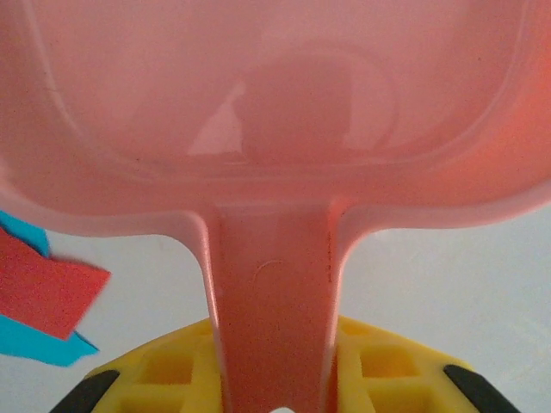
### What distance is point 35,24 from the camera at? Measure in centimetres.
Roughly 8.0 centimetres from the viewpoint.

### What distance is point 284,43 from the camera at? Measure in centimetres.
Roughly 8.3 centimetres from the viewpoint.

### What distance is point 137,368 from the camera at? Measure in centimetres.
Roughly 6.7 centimetres from the viewpoint.

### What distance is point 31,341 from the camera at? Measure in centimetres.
Roughly 21.3 centimetres from the viewpoint.

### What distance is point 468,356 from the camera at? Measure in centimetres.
Roughly 20.2 centimetres from the viewpoint.

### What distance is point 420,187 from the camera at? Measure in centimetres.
Roughly 7.1 centimetres from the viewpoint.

